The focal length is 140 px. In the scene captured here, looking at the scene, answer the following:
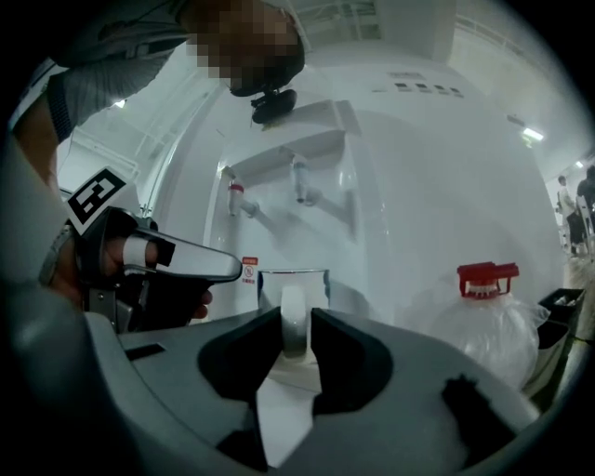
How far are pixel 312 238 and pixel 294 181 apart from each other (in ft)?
0.243

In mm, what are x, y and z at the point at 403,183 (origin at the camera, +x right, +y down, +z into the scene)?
(138, -69, 152)

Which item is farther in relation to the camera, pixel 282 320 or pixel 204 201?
pixel 204 201

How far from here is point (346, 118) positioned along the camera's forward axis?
0.164 m

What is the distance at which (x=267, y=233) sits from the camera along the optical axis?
21.0 centimetres

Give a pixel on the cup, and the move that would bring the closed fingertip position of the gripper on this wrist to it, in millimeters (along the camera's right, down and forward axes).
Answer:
(293, 283), offset (3, -15, 4)

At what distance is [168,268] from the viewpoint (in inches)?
3.49

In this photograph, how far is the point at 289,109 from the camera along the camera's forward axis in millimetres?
204

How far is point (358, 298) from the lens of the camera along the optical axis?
143 millimetres

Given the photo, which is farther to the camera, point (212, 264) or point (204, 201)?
point (204, 201)

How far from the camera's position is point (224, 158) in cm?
25.2

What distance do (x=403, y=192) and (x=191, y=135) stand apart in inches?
38.23

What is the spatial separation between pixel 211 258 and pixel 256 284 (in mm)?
102

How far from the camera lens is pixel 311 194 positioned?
19.3 centimetres

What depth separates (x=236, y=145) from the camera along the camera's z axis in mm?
246

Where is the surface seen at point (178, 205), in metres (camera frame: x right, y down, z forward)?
(-0.548, -0.139, 0.522)

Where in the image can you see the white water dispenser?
(418,186)

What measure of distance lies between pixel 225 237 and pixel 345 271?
0.205 metres
